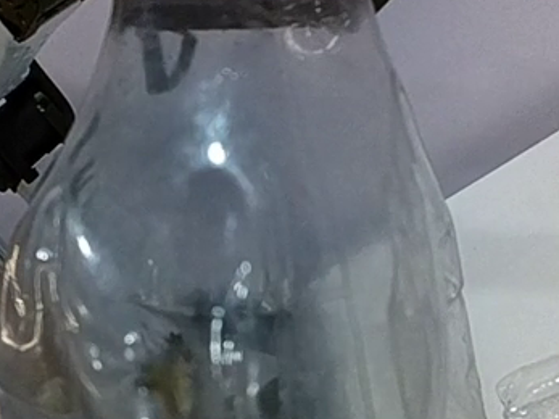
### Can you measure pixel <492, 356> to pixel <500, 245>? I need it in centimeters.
About 15.3 cm.

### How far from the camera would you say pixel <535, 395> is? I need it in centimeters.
I'd estimate 39.8 cm.

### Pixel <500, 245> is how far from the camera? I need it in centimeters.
Its depth is about 57.4 cm.

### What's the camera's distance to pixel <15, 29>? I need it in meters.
Around 0.266 m.

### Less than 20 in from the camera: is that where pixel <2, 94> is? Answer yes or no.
Yes

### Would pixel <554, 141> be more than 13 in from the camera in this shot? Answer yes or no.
Yes

